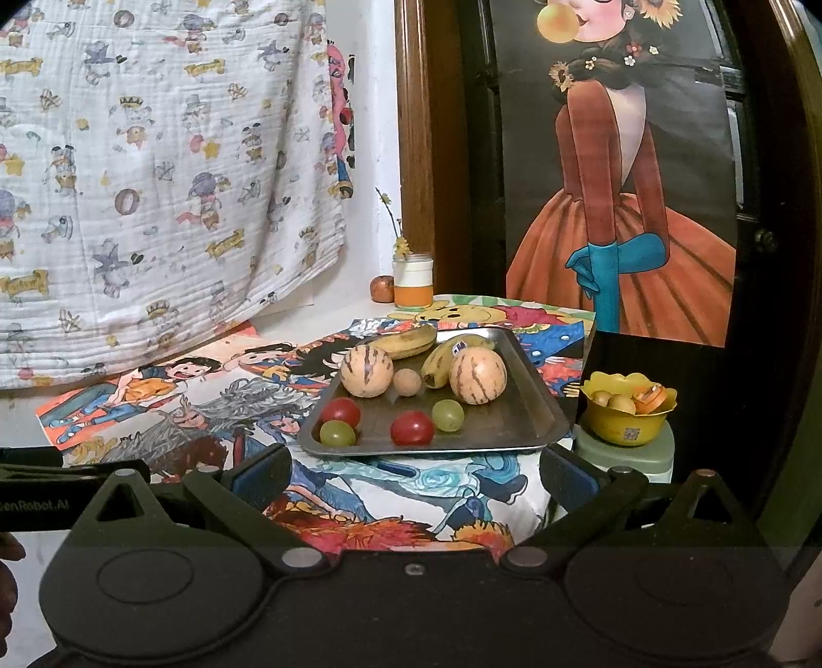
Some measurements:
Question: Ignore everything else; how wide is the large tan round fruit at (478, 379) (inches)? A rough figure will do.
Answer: 2

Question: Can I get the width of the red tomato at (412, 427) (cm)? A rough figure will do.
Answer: 3

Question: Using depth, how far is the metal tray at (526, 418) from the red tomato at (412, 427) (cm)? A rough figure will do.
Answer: 10

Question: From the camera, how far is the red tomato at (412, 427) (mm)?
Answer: 265

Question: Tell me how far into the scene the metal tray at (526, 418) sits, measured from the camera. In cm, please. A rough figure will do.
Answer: 31

